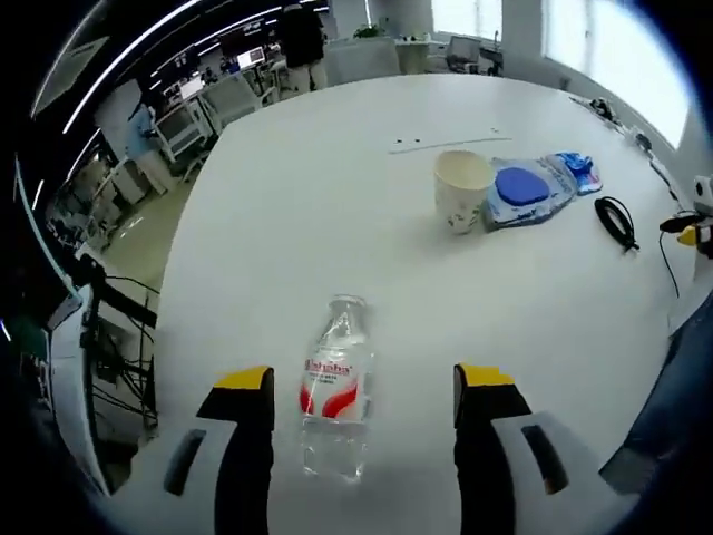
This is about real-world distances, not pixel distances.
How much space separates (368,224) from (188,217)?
0.382m

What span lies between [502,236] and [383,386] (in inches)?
8.63

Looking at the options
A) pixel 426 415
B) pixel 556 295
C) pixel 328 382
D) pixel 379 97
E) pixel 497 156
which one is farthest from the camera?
pixel 379 97

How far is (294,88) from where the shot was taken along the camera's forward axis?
6.413 feet

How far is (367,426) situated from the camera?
0.568 ft

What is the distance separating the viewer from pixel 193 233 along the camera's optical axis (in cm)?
34.9

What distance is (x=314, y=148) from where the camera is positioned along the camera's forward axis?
41.9 cm

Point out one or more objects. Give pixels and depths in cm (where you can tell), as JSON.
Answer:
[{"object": "cream paper cup", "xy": [460, 190], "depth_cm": 19.6}, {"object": "clear plastic water bottle", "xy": [334, 396]}, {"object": "broad white desk", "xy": [334, 190], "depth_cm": 33.7}, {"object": "soft blue-and-clear packet", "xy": [524, 190]}]

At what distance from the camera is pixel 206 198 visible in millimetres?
403

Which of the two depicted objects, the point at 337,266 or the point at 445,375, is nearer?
the point at 445,375

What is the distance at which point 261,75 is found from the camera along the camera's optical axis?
2163 mm

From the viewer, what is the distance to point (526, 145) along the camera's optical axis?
1.183ft

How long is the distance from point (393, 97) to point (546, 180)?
18.67 inches

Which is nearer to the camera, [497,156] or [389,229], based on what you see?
[389,229]

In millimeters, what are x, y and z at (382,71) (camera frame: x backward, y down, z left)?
(-1101, -1211, -116)

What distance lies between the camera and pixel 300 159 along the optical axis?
15.89 inches

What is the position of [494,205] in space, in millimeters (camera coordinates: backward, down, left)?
(-267, -78, -170)

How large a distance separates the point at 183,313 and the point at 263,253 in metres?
0.157
